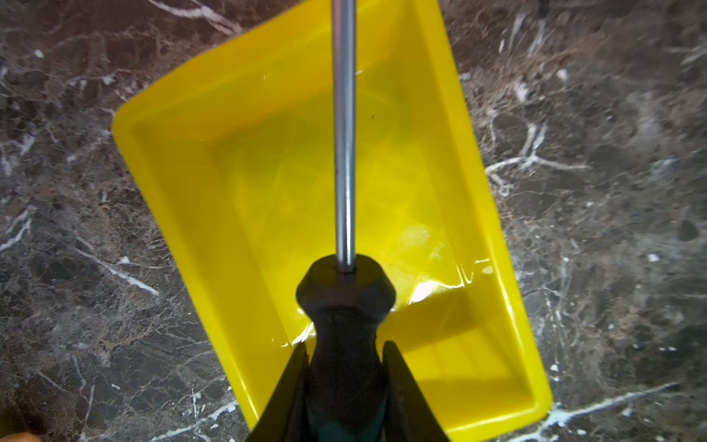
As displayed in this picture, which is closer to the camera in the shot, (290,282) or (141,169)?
(141,169)

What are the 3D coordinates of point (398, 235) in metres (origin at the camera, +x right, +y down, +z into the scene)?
(0.042, 0.016, 0.205)

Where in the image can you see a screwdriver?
(346, 325)

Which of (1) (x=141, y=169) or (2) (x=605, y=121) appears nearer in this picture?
(1) (x=141, y=169)

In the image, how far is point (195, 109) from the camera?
0.509 ft

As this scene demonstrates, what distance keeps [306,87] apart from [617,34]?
24.0 centimetres

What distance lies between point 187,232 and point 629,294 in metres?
0.347

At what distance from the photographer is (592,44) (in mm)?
190

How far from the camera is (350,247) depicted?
7.6cm

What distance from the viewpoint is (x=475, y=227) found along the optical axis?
0.133m

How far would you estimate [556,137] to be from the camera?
200mm

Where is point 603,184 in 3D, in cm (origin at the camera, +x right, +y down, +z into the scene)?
(21.0, -2.3, 20.2)

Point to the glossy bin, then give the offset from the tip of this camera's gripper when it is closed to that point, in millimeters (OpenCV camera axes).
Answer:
(214, 160), offset (-107, -92, 106)

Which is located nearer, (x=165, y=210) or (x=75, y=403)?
(x=165, y=210)

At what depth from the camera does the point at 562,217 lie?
20.7cm

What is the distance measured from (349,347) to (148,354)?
0.275 meters

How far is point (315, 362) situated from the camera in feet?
0.228

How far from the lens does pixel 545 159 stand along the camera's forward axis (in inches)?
7.96

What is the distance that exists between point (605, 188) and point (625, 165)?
21 millimetres
